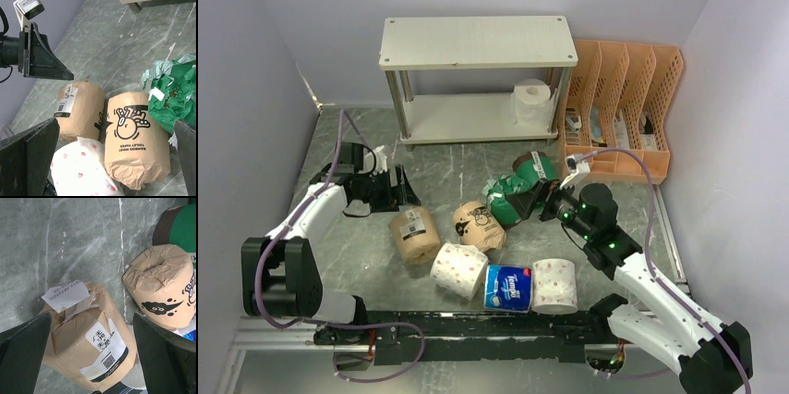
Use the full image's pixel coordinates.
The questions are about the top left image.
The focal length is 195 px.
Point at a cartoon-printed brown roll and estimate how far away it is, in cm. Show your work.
Pixel: (135, 135)
Endpoints: (132, 92), (139, 189)
Apparent size = √((139 - 132)² + (189 - 92)²) = 97 px
True size ≈ 14.7 cm
Distance = focal length × true size / apparent size = 195 × 14.7 / 97 = 29.6 cm
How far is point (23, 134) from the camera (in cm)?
10.4
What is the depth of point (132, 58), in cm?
49.4
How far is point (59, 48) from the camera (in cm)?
74.6
